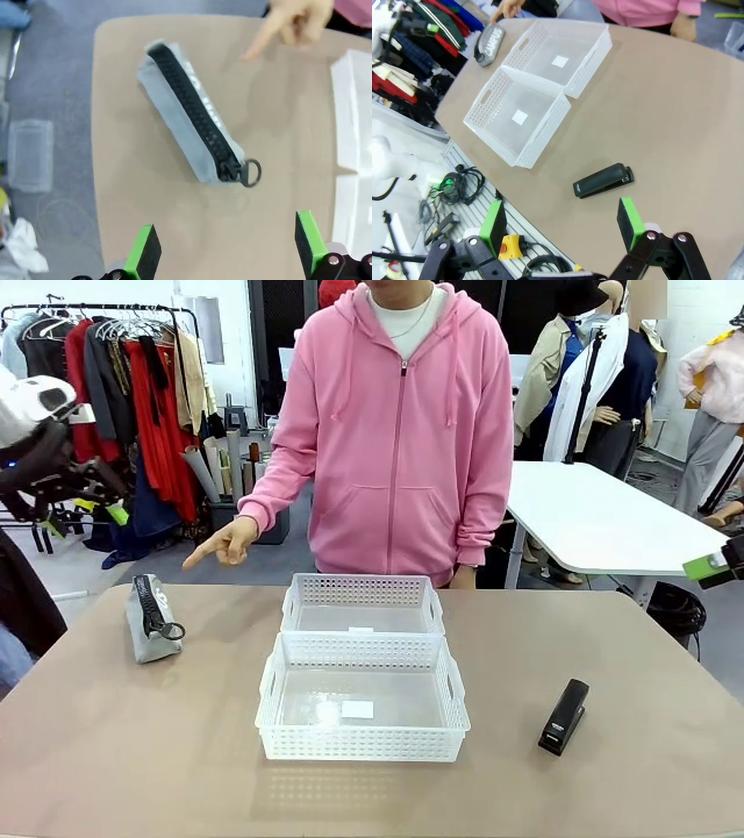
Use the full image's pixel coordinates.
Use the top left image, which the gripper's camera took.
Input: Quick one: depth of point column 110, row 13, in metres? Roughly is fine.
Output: Close to 1.3 metres.
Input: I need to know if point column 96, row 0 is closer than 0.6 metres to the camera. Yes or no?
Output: No.
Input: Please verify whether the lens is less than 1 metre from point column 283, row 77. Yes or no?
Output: Yes.
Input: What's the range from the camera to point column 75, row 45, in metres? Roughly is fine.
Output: Close to 1.3 metres.
